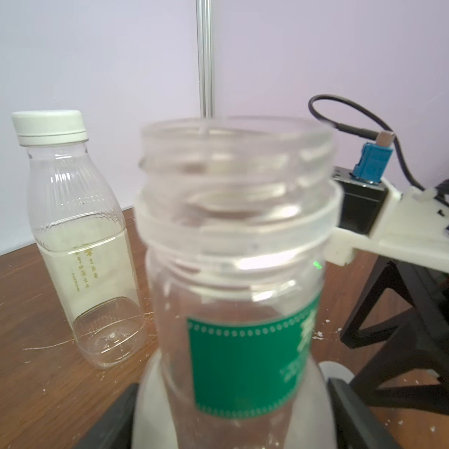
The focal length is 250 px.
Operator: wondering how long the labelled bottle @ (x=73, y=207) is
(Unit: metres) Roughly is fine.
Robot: ~0.20 metres
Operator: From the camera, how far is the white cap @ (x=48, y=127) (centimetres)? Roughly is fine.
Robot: ~16 centimetres
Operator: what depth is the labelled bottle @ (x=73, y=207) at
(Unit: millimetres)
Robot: ~179 millimetres
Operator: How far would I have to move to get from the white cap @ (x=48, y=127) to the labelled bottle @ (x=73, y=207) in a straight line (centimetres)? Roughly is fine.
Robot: ~5 centimetres
